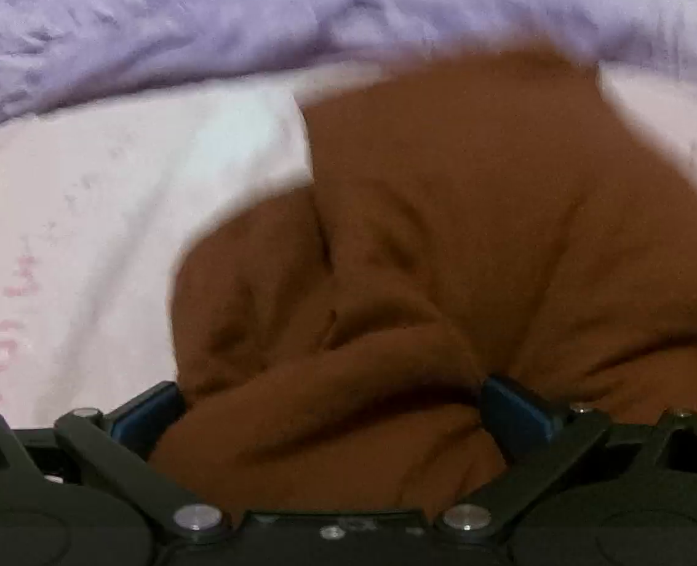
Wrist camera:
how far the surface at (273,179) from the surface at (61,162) Around 0.224 metres.
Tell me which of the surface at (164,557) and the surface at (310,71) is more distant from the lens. The surface at (310,71) is the more distant one.
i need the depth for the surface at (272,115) The surface at (272,115) sits about 0.401 metres away.
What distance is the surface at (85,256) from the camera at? Somewhere near 0.275 metres.
